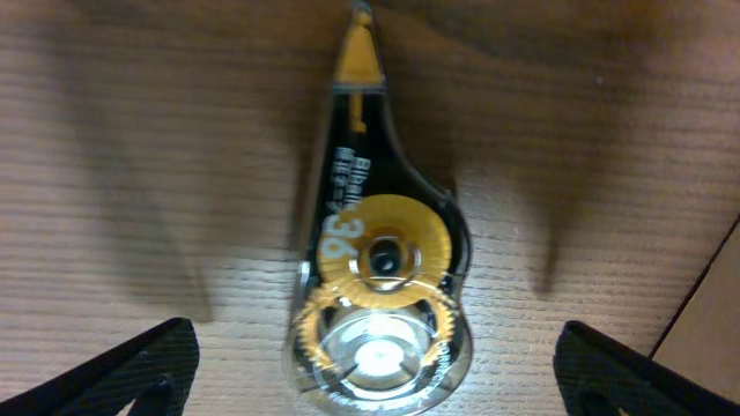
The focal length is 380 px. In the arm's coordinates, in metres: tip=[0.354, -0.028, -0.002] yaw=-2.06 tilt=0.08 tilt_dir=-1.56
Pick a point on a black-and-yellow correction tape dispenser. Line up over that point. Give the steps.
Black-and-yellow correction tape dispenser: pixel (376, 266)
Where the gripper would land: (369, 341)
Offset right in the picture ≈ 0.000 m
Offset up in the picture ≈ 0.025 m
Picture right, in the arm's axes = (cos(yaw), sin(yaw)) = (cos(-2.06), sin(-2.06)) = (-0.470, -0.883)
Picture up, in the arm's axes = (-sin(yaw), cos(yaw)) = (0.883, -0.470)
Move = offset right · picture right + offset up · picture up = 0.000 · (-0.470, -0.883) + 0.025 · (0.883, -0.470) = (0.022, -0.012) m
Goal = tip + move = (0.354, -0.028) + (0.022, -0.012) = (0.376, -0.040) m
Distance to move = √(0.022² + (-0.012)²) = 0.025 m
Lined up before moving (within 0.02 m)? 0.025 ≥ 0.02, so no
